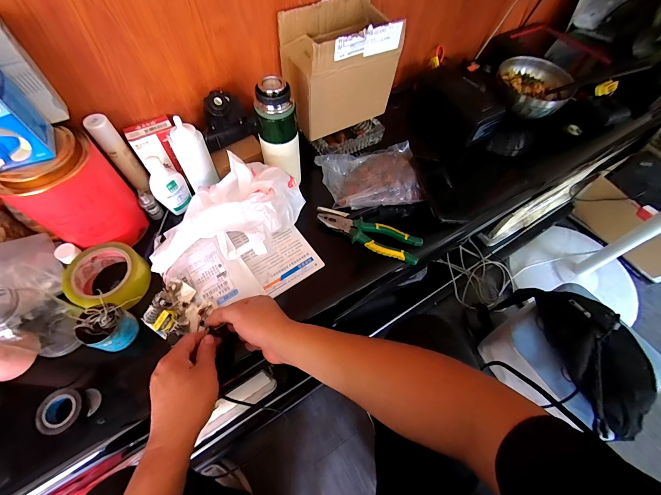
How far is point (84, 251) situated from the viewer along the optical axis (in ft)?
1.584

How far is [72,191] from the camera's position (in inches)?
16.00

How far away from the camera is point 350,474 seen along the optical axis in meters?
0.705

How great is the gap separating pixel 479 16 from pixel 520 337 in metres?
0.785

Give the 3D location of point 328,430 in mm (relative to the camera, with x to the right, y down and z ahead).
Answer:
(-5, 451, 738)

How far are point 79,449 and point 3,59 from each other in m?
0.699

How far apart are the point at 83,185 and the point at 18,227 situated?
177 mm

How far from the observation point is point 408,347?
337mm

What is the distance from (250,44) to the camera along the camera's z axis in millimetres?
507

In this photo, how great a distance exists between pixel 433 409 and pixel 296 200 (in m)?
0.376

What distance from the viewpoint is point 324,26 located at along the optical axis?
0.538 m

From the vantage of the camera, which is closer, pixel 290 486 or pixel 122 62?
pixel 122 62

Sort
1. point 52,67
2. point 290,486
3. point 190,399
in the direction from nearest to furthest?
point 190,399 → point 52,67 → point 290,486

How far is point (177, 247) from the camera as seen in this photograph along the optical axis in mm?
403

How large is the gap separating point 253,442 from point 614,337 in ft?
2.605

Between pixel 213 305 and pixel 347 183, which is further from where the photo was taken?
pixel 347 183

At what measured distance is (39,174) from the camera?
0.389 meters

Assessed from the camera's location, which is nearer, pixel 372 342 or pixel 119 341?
pixel 372 342

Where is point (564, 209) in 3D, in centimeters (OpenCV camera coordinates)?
(79.1, -12.8, 101.0)

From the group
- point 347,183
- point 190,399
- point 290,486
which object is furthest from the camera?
point 290,486

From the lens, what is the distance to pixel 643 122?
0.796 m

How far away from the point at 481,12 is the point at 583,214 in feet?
2.371

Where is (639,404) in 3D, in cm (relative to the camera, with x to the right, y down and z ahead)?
(55.7, 28.4, 53.8)
